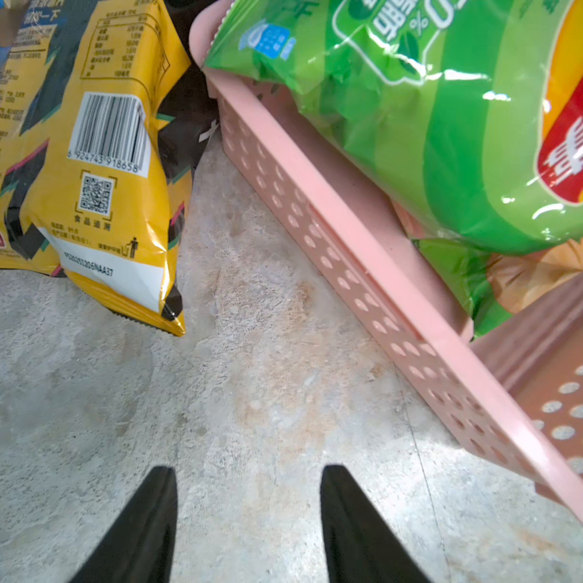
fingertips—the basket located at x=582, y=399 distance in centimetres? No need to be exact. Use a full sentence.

The gap between the jaw tips and the basket located at x=582, y=399 is about 19 cm.

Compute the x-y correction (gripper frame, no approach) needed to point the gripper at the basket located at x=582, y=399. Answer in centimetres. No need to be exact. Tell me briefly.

It's 17 cm right and 3 cm down.

